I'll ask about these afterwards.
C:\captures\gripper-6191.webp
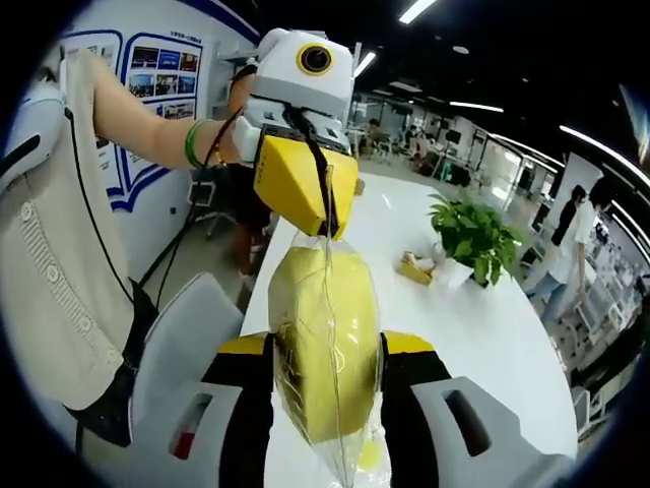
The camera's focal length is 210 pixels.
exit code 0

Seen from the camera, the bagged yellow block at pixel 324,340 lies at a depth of 0.073 metres.
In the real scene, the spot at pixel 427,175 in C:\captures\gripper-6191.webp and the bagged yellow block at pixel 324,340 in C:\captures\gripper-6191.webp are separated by 6.030 metres, point to point.
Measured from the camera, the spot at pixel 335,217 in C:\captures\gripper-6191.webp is 0.080 metres away.
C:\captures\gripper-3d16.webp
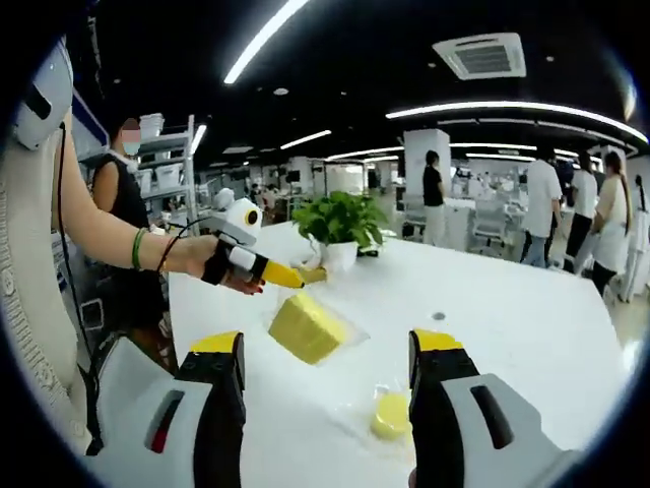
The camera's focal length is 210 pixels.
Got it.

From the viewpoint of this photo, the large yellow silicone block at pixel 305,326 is 0.234 metres away.
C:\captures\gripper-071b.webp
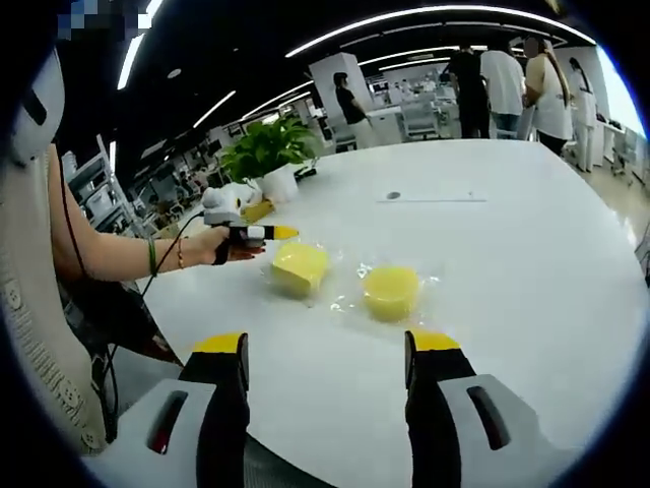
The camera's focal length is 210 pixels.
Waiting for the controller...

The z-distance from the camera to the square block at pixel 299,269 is 0.360 metres.
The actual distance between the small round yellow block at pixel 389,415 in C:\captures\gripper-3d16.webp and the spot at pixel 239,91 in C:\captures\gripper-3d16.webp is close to 3.833 metres.
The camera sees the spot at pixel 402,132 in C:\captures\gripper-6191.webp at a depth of 5.040 metres.
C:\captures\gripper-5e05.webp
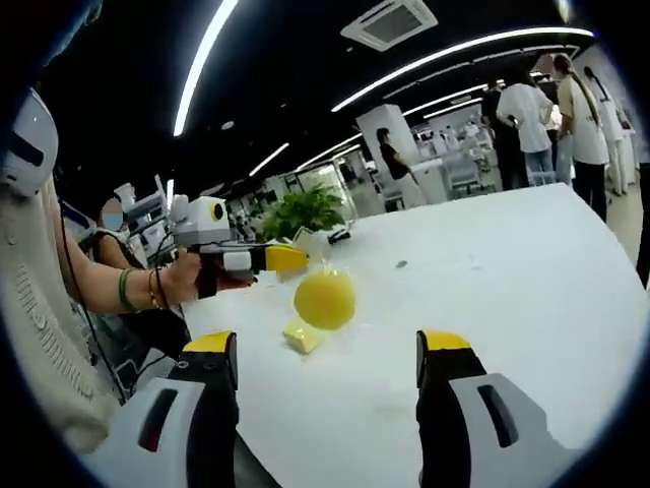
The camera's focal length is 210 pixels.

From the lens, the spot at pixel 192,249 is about 0.235 metres away.
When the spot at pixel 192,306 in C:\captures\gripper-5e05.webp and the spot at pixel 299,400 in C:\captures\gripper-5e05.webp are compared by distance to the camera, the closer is the spot at pixel 299,400 in C:\captures\gripper-5e05.webp.
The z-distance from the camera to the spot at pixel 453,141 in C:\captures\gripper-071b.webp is 0.816 metres.
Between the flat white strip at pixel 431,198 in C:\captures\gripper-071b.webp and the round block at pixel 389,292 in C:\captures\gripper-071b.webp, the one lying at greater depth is the flat white strip.
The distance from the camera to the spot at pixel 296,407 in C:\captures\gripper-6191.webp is 0.070 metres.
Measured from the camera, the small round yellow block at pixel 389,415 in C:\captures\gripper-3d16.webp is 0.230 metres away.
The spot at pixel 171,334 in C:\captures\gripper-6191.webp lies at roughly 0.300 metres from the camera.
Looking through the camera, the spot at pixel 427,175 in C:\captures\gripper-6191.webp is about 5.153 metres away.
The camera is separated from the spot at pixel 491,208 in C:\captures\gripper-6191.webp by 0.551 metres.
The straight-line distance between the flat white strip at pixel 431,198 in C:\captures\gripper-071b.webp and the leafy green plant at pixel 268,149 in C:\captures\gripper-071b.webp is 0.555 metres.
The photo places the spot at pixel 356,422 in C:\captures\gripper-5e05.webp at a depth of 0.225 metres.
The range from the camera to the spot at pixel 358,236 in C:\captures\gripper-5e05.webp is 1.077 metres.
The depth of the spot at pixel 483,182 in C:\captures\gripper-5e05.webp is 2.398 metres.
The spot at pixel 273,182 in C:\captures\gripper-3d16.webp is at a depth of 5.903 metres.
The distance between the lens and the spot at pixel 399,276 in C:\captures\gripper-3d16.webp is 0.776 metres.
